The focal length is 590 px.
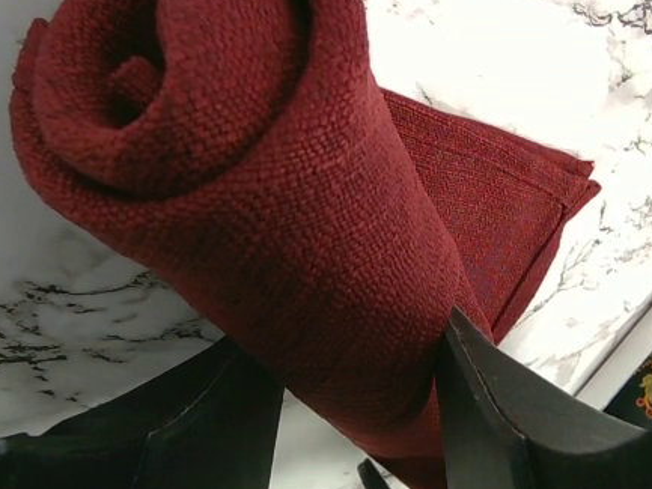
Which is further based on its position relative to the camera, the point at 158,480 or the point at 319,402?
the point at 319,402

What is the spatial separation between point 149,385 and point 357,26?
0.062 m

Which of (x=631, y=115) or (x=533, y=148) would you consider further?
(x=631, y=115)

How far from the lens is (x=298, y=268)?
0.088 m

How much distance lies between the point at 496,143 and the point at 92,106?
11.6 cm

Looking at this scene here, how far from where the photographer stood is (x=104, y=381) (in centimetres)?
13.4

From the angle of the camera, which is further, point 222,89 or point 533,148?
point 533,148

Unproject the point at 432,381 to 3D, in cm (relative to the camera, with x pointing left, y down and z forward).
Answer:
(-2.5, 3.2, 13.5)

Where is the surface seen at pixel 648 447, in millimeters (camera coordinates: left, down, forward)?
(-19, 12, 33)

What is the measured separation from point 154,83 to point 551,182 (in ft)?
0.485

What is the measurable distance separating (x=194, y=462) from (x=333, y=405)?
0.053 meters

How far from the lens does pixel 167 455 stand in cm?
6.7

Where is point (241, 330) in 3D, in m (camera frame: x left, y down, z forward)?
(0.014, 0.014, 0.099)

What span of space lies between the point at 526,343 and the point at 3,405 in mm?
213

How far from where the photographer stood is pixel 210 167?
0.240 feet

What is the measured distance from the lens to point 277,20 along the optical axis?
0.248 feet

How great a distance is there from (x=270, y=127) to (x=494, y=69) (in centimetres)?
9.3

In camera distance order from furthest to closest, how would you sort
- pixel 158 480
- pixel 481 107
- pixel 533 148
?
pixel 533 148 > pixel 481 107 > pixel 158 480

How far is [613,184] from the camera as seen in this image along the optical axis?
0.225 m

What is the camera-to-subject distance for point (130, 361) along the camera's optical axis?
0.135m

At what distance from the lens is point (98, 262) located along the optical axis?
0.116 metres

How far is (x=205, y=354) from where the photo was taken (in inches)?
4.27

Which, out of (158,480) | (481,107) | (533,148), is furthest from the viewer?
(533,148)
